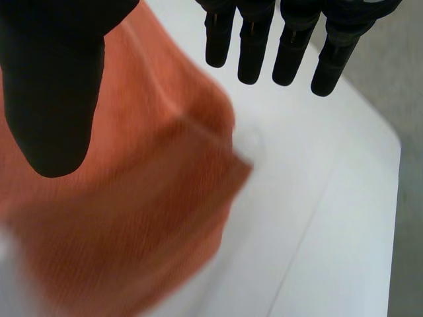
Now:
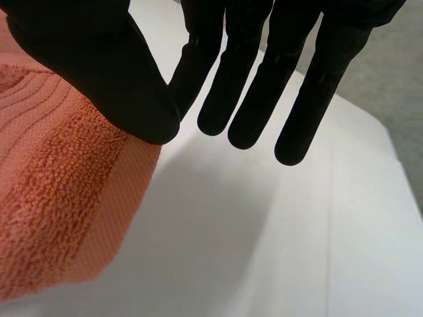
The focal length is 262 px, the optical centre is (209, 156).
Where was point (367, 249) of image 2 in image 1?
[334, 238]
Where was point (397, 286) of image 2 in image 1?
[346, 270]
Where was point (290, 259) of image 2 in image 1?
[271, 228]
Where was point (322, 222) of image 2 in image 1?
[305, 209]
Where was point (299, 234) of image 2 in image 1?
[284, 212]
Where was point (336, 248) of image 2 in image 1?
[309, 230]
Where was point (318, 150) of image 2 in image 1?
[324, 150]
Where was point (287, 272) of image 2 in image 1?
[266, 236]
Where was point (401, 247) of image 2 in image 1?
[363, 244]
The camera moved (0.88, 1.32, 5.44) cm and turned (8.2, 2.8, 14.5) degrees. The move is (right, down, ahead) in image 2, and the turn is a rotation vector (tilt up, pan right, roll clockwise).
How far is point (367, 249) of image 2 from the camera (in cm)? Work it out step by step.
Match in image 1: (334, 238)
Lens distortion: small
Without the rotation = (334, 238) rotated by (-8.2, -2.8, -14.5) degrees = (346, 244)
Shift in x = 346 - 367 = -21 px
Pixels from centre = 346 - 209 = 137 px
Depth = (focal length * move right - pixels from centre * move ahead) / shift = (262 * 0.88 - 137 * 5.44) / (-21) = (230.56 - 745.28) / (-21) = -514.72 / (-21) = 24.5 cm
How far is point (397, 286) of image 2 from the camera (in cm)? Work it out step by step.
Match in image 1: (346, 270)
Lens distortion: small
Without the rotation = (346, 270) rotated by (-8.2, -2.8, -14.5) degrees = (368, 274)
Shift in x = 368 - 397 = -29 px
Pixels from centre = 368 - 209 = 159 px
Depth = (focal length * move right - pixels from centre * move ahead) / shift = (262 * 0.88 - 159 * 5.44) / (-29) = (230.56 - 864.96) / (-29) = -634.4 / (-29) = 21.9 cm
